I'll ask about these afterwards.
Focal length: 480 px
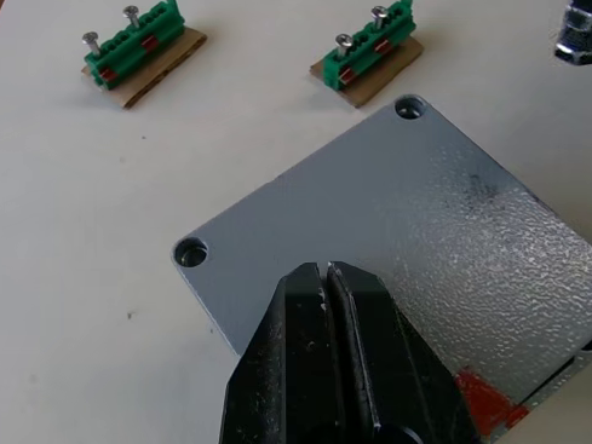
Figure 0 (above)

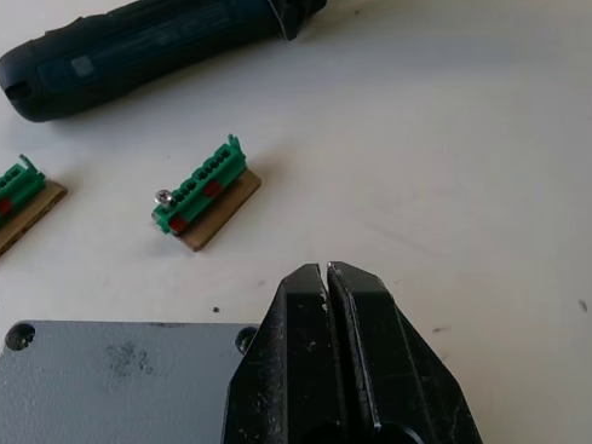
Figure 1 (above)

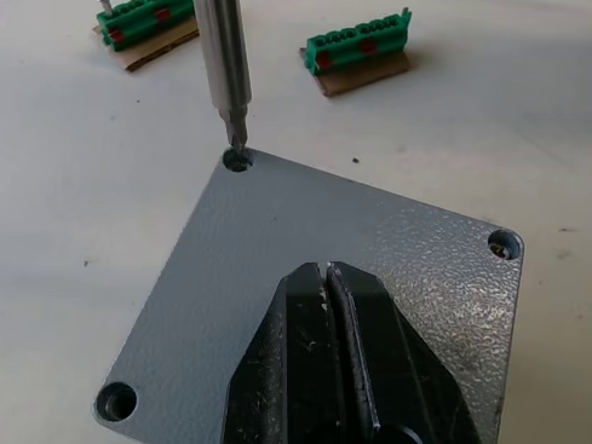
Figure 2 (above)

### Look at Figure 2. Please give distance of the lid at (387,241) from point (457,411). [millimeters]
50

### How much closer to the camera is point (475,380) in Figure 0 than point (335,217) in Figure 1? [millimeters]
111

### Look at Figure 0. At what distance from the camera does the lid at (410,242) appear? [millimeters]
109

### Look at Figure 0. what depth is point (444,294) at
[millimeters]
103

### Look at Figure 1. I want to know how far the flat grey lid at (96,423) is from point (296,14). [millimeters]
213

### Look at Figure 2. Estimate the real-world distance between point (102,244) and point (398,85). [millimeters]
141

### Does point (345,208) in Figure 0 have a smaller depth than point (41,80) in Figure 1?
Yep

